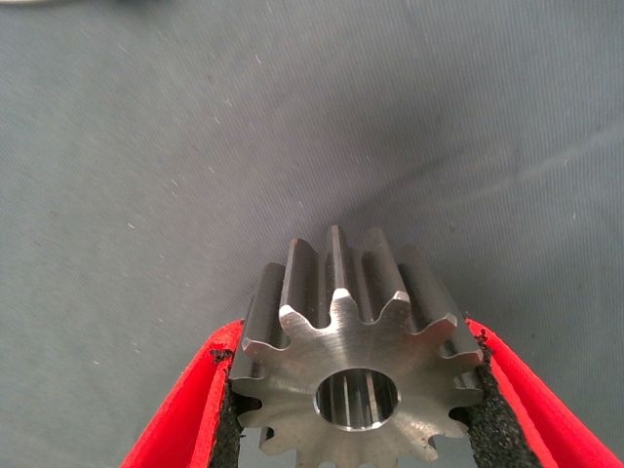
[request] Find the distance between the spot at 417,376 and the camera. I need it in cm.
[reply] around 7.0 centimeters
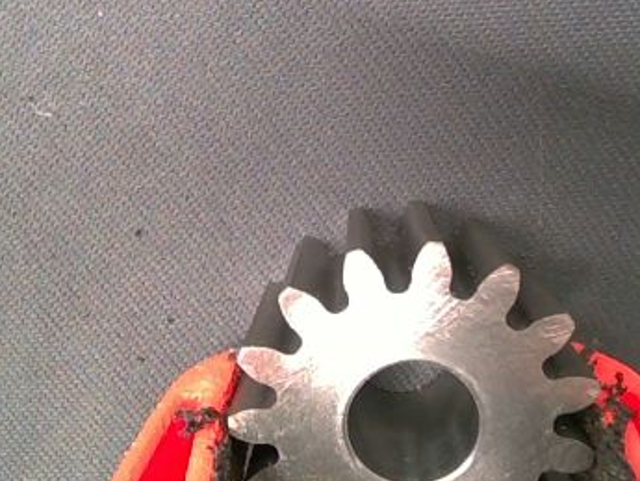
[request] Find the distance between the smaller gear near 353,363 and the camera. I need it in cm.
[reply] around 7.8 centimeters
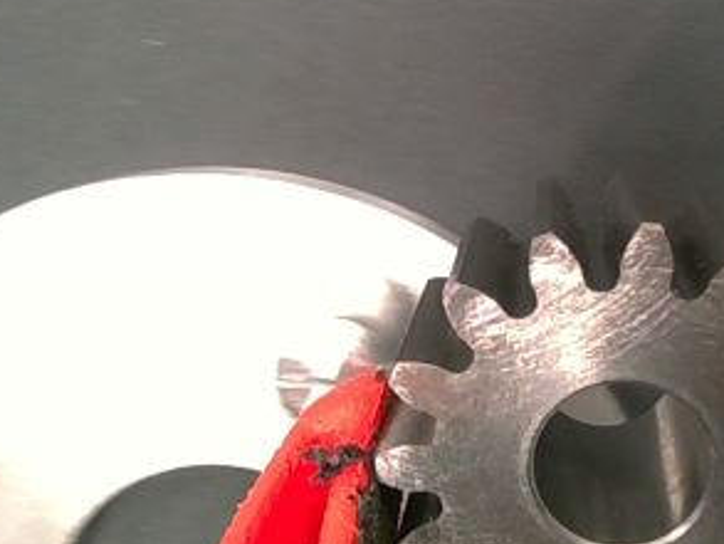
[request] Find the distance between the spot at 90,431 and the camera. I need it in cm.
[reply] around 14.9 centimeters
